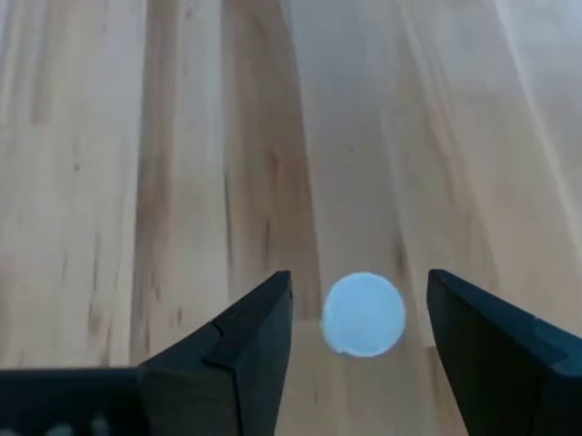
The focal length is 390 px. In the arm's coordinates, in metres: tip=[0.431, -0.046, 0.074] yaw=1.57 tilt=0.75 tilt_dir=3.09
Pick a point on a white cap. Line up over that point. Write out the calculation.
White cap: pixel (363, 313)
Spot straight below the gripper: (360, 297)
Error right in the picture: about 0.001 m
Error up in the picture: about -0.005 m
Picture right, in the arm's axes = (cos(yaw), sin(yaw)) = (cos(1.57), sin(1.57)) = (0.001, 1.000)
Picture up, in the arm's axes = (-sin(yaw), cos(yaw)) = (-1.000, 0.001)
Move = error right * picture right + error up * picture up = 0.001 * (0.001, 1.000) + (-0.005) * (-1.000, 0.001) = (0.005, 0.001) m
Goal = tip + move = (0.431, -0.046) + (0.005, 0.001) = (0.436, -0.045) m
Length of the move = sqrt(0.005^2 + 0.001^2) = 0.005 m
Lined up already (within 0.02 m)? 0.005 < 0.02, so yes
